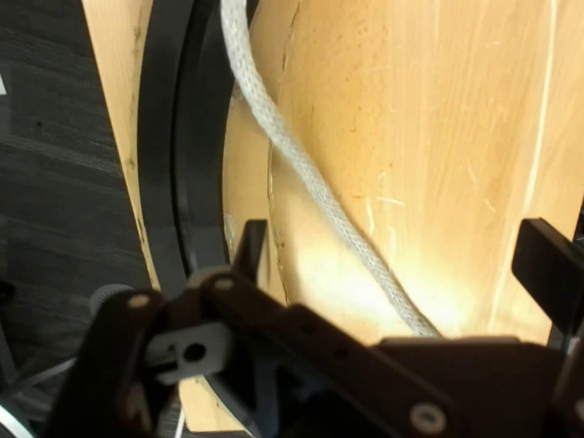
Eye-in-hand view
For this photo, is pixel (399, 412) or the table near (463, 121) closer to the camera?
It looks like pixel (399, 412) is nearer.
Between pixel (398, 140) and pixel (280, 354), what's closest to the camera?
pixel (280, 354)
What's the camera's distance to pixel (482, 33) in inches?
The depth is 14.6 in.
